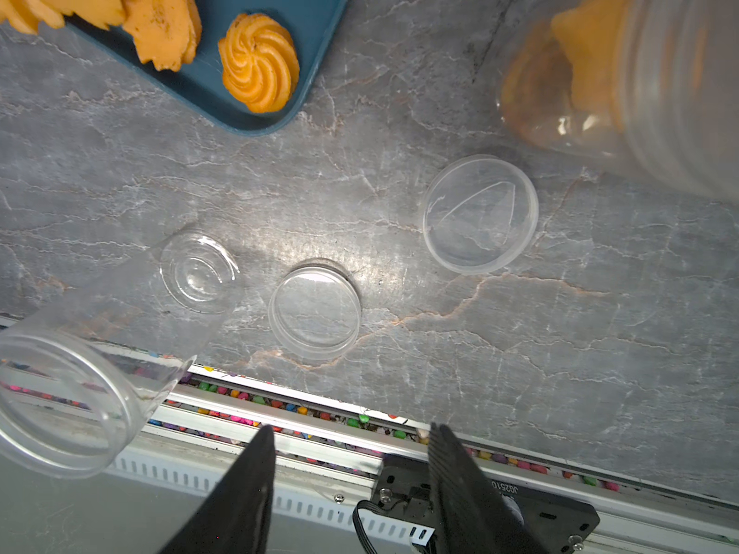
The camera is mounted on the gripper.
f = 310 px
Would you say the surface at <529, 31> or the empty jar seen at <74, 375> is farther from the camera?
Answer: The surface at <529, 31>
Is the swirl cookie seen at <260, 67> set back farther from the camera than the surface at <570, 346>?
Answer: No
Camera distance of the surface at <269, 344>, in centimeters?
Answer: Around 24.0 centimeters
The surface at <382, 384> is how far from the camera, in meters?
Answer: Around 0.251 meters
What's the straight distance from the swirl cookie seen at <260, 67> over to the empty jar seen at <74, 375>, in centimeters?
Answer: Around 15.0 centimeters
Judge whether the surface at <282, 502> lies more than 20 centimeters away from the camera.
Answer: Yes
